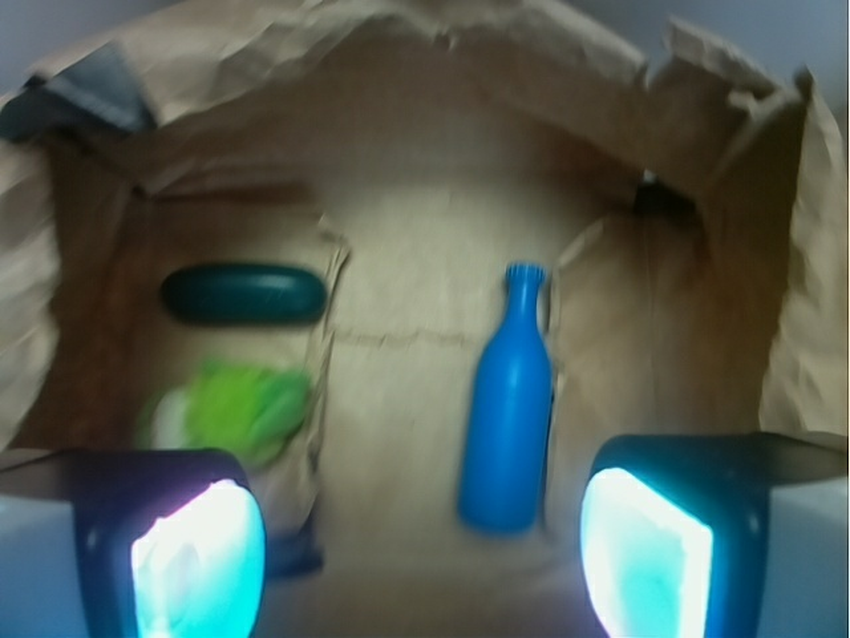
<question>Give the true size of the blue bottle along its longest axis.
[A] 31.6 cm
[B] 11.2 cm
[C] 18.9 cm</question>
<answer>B</answer>
<question>The blue bottle: how wide?
[A] 2.1 cm
[B] 3.3 cm
[C] 5.4 cm</question>
<answer>B</answer>
<question>How far from the camera would you say the blue bottle is?
[A] 7.9 cm
[B] 11.8 cm
[C] 17.6 cm</question>
<answer>C</answer>
